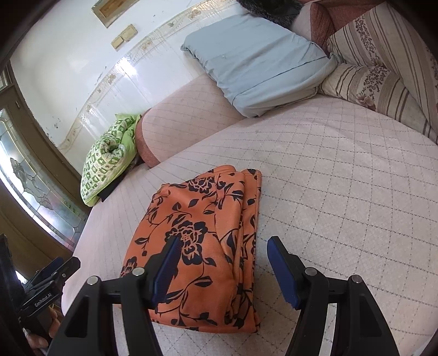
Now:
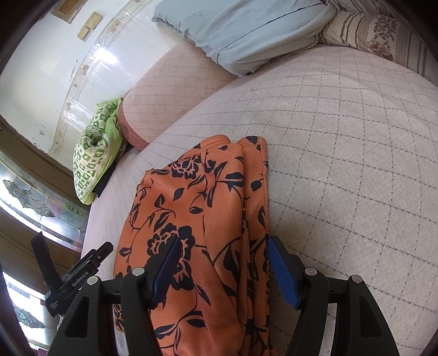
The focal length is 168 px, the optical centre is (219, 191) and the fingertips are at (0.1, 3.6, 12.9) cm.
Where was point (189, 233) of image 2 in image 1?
[203, 226]
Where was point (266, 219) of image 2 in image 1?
[255, 223]
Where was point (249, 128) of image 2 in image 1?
[250, 162]
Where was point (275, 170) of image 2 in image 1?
[265, 194]
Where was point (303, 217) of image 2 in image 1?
[281, 224]
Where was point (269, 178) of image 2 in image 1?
[260, 199]
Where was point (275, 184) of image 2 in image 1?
[264, 203]
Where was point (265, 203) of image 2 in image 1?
[255, 213]
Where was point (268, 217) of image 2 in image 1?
[257, 223]
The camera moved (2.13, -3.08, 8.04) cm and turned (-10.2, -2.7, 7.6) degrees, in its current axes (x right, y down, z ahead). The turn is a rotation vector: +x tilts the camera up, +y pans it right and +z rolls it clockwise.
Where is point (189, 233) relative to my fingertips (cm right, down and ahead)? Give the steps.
Match in image 1: (203, 226)
Lens distortion: small
With the camera's turn undone = (203, 226) rotated by (10.2, 2.7, -7.6) degrees = (214, 197)
Parallax in y = 197 - 233 = -36 px
Pixels from centre = 197 - 191 = 6 px
Depth = (focal length * move down - pixels from centre * move ahead) / parallax = (168 * (-3.08) - 6 * 8.04) / (-36) = (-517.44 - 48.24) / (-36) = -565.68 / (-36) = 15.7 cm
Right of the camera ≈ -2.9 cm
Down from the camera ≈ 4.1 cm
From the fingertips = (right, down, depth) - fingertips = (-2.9, 4.1, 15.7) - (0.1, 3.6, 12.9) = (-3.0, 0.5, 2.8) cm
Between the fingers? no
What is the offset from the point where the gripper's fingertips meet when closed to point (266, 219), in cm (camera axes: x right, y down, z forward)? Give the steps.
Match in image 1: (255, 223)
Lens distortion: small
With the camera's turn undone = (255, 223) rotated by (10.2, 2.7, -7.6) degrees = (265, 187)
Parallax in y = 187 - 219 = -32 px
Pixels from centre = 187 - 191 = -4 px
Depth = (focal length * move down - pixels from centre * move ahead) / parallax = (168 * (-3.08) - (-4) * 8.04) / (-32) = (-517.44 - (-32.16)) / (-32) = -485.28 / (-32) = 15.2 cm
Right of the camera ≈ 4.4 cm
Down from the camera ≈ 2.7 cm
From the fingertips = (right, down, depth) - fingertips = (4.4, 2.7, 15.2) - (0.1, 3.6, 12.9) = (4.3, -0.9, 2.3) cm
Between the fingers? no
